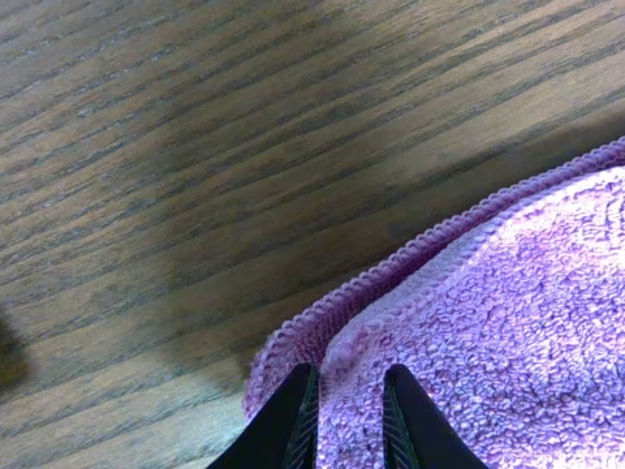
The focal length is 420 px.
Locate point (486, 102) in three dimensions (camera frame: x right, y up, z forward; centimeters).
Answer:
(4.7, 3.5, 11.0)

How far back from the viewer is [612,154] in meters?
0.10

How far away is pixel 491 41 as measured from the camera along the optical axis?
0.356 feet

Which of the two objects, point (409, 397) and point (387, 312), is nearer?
point (409, 397)

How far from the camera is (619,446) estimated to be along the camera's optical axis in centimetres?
10.1

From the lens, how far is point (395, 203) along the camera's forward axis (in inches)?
4.44

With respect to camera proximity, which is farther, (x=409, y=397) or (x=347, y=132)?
(x=347, y=132)

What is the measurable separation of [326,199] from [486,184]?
0.143 feet

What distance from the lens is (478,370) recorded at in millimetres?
105

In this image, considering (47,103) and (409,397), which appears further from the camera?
(47,103)

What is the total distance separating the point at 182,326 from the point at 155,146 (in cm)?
4.9

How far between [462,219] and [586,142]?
0.04m

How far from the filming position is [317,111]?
4.43 inches

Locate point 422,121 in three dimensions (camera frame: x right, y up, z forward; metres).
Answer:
(0.030, 0.030, 0.111)

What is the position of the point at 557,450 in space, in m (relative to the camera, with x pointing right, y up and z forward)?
(0.063, -0.056, 0.103)

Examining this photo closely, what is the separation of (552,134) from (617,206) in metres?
0.03

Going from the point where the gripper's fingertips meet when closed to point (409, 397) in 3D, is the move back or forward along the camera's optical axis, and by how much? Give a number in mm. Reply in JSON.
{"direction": "back", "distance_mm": 22}

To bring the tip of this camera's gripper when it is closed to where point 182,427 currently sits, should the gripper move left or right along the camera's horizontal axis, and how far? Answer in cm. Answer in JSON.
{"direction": "left", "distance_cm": 4.3}

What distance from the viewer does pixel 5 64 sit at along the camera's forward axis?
11.6 cm

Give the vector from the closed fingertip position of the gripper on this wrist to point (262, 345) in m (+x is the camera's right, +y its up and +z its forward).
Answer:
(-0.020, 0.003, 0.022)

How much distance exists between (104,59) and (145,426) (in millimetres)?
100

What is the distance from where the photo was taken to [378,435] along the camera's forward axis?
0.346ft

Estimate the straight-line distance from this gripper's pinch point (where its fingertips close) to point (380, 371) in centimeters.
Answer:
1.4

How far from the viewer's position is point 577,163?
0.11m

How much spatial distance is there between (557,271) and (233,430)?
0.319 feet
